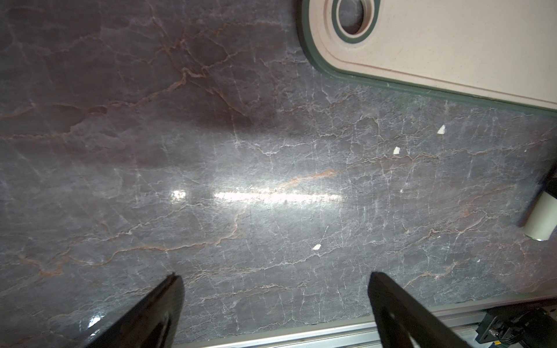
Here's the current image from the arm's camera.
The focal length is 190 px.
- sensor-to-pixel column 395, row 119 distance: 17.0 centimetres.
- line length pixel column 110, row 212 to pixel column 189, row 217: 5.6 centimetres.
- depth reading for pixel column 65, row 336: 17.4 centimetres.
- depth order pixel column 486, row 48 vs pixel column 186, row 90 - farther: Pixel column 486, row 48.
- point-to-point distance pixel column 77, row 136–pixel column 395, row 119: 23.9 centimetres.
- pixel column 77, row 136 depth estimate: 12.6 centimetres.
